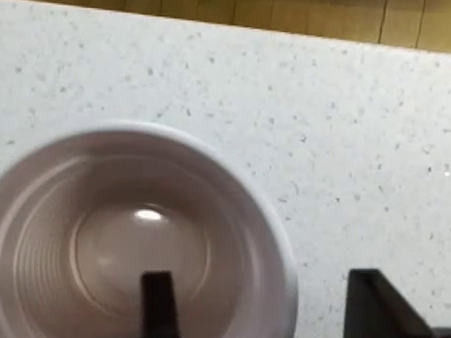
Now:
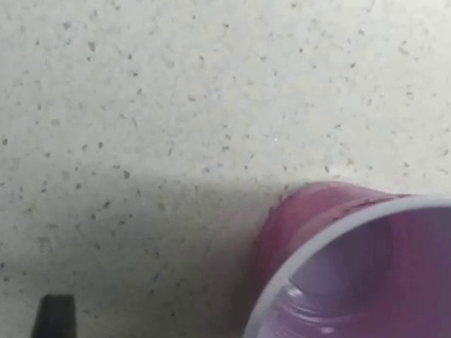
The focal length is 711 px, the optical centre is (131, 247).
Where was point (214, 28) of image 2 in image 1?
out of view
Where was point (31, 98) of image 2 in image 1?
hidden
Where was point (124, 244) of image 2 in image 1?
out of view
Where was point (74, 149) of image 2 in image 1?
out of view
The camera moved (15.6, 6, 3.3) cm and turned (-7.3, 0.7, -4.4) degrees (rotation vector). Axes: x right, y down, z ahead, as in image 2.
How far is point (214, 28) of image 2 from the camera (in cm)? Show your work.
In image 1: out of view, so can't triangulate
Depth ≈ 27.7 cm
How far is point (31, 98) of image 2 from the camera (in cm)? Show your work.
In image 1: hidden, so can't triangulate
Depth ≈ 28.5 cm
